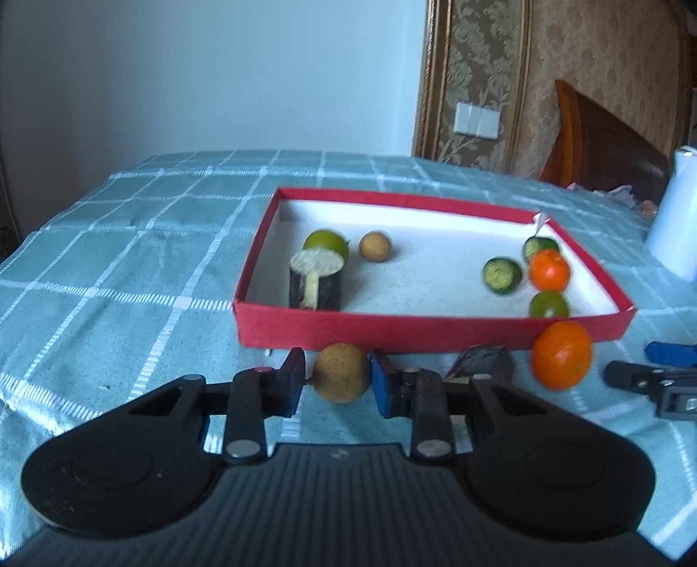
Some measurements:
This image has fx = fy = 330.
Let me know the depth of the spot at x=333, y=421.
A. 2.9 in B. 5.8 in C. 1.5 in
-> B
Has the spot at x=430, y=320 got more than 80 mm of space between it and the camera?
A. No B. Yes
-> B
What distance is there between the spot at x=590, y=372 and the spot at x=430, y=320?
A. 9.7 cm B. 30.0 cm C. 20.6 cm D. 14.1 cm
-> D
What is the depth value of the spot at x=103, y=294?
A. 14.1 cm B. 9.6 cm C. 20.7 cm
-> C
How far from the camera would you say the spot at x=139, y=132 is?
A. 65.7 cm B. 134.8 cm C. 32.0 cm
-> A
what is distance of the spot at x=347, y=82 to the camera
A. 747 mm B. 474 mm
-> A
